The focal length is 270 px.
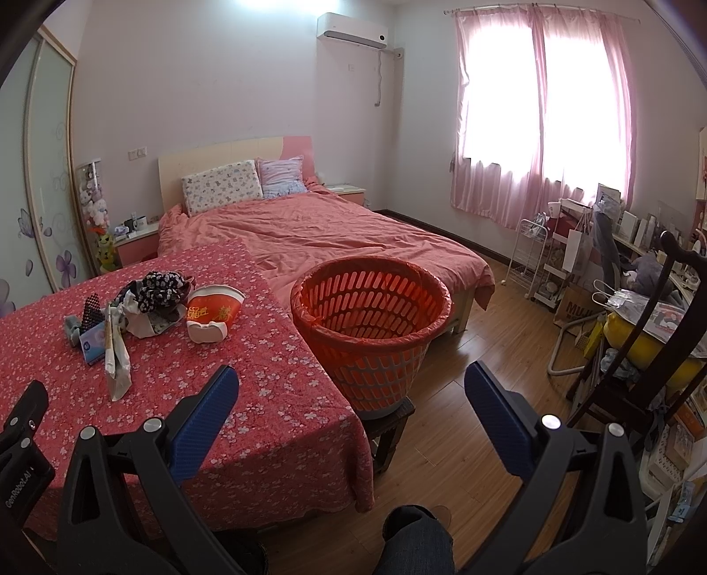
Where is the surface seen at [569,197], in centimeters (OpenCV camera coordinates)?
(164.0, -69.5, 149.2)

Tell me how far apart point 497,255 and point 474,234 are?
31.4cm

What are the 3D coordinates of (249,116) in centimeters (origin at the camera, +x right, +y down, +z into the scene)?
(-91.3, -152.2, 192.3)

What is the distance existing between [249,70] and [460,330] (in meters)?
2.62

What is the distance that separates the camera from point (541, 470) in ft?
0.14

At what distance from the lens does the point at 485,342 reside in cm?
134.0

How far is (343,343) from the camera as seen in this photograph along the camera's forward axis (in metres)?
0.34

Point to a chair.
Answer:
(641, 346)

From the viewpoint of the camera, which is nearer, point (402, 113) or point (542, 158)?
point (542, 158)

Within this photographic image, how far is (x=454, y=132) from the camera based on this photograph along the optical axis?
2.21 meters

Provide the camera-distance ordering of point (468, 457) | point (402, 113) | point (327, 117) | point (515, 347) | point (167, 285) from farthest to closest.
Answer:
point (402, 113) > point (327, 117) > point (515, 347) > point (468, 457) > point (167, 285)

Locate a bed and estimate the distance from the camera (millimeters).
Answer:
(336, 239), 1302 millimeters

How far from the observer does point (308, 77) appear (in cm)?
200.6

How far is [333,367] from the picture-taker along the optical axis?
386 mm

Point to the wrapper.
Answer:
(115,355)

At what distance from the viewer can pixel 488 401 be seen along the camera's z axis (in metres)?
0.08

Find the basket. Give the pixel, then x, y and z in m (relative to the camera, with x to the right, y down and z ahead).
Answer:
[370,327], at (0.041, 0.088, 0.624)

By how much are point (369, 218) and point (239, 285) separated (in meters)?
1.31

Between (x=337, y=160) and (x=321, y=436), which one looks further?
(x=337, y=160)

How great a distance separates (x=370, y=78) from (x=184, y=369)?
3.22 metres

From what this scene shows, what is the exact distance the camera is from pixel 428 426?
3.016 feet
